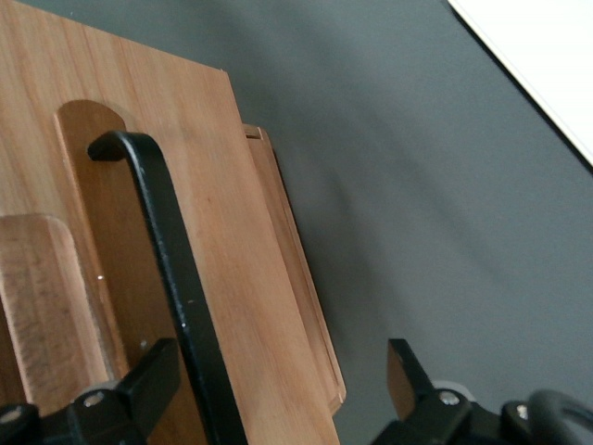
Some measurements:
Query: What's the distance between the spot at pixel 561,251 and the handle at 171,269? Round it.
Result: around 12 inches
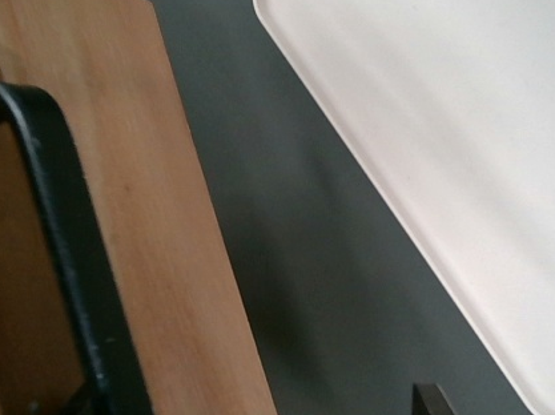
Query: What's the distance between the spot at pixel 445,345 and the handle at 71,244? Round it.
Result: around 11 inches
